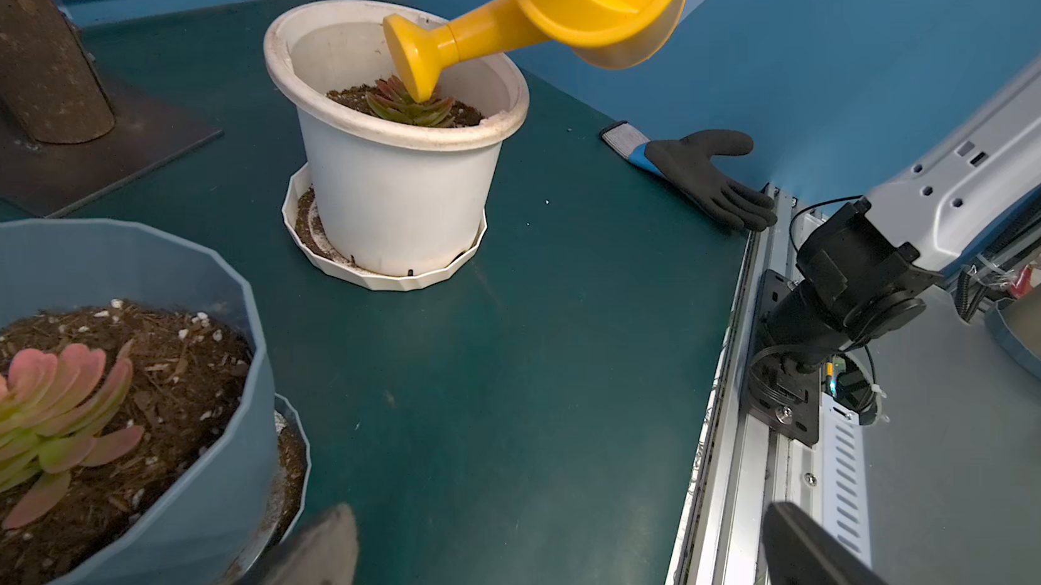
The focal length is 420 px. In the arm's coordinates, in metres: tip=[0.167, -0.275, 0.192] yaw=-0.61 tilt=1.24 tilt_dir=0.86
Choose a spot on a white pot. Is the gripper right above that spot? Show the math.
White pot: at (397, 189)
Spot straight below the gripper: below the image
Gap right in the image ≈ -0.084 m
Gap up in the image ≈ 0.193 m
Image right, in the arm's axes = (cos(yaw), sin(yaw)) = (cos(-0.61), sin(-0.61)) = (0.820, -0.573)
Image up, in the arm's axes = (-sin(yaw), cos(yaw)) = (0.573, 0.820)
Move = gap right × image right + gap up × image up = -0.084 × (0.820, -0.573) + 0.193 × (0.573, 0.820) = (0.042, 0.206) m
New position = tip + move = (0.167, -0.275) + (0.042, 0.206) = (0.209, -0.069) m
Length of the move = √(0.042² + 0.206²) = 0.210 m
Lined up (within 0.02 m)? 0.210 ≥ 0.02, so no
